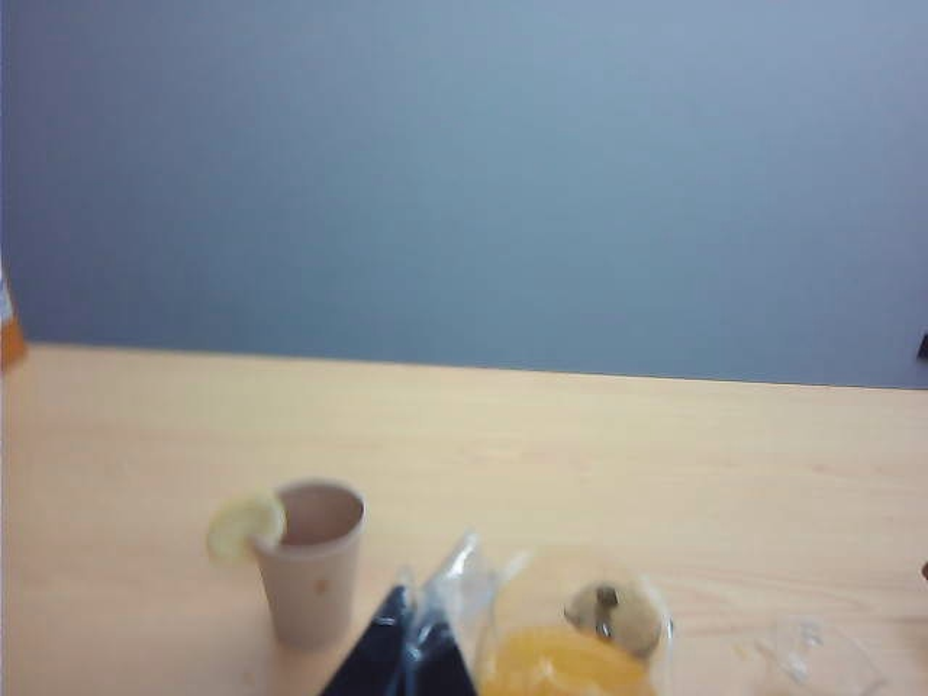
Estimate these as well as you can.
[request] How long do you think the beige paper cup is (centimetres)? Leave out the unit.
[reply] 10.9
[request] What's the actual width across the beige paper cup (centimetres)? Leave out the unit.
[reply] 6.3
[request] i need the depth for the goblet
(Unit: centimetres) Leave out the unit.
[reply] 27.9
[request] Estimate, in the real 3D scene, the distance from the beige paper cup at (312, 558) to the goblet at (573, 644). (Unit: centimetres) Leave out the unit.
[reply] 19.0
